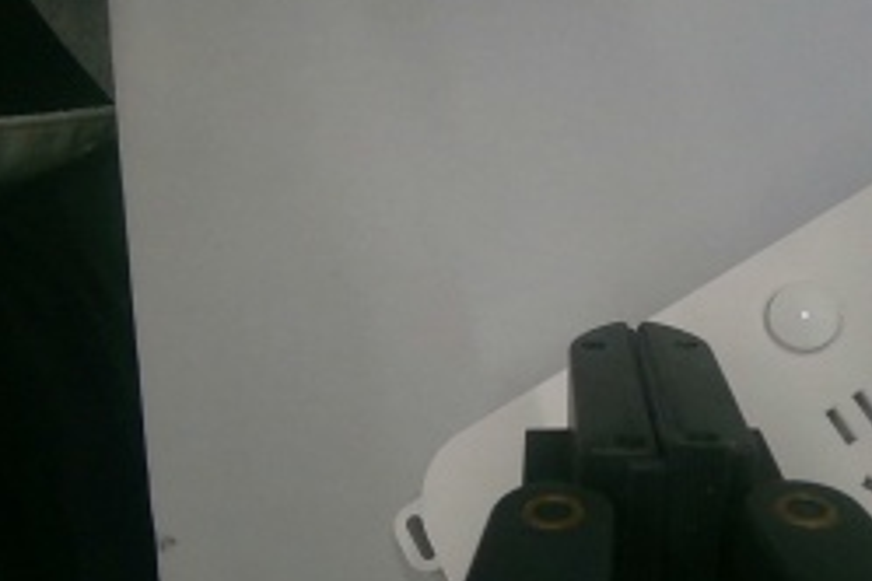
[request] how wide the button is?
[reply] 15 millimetres
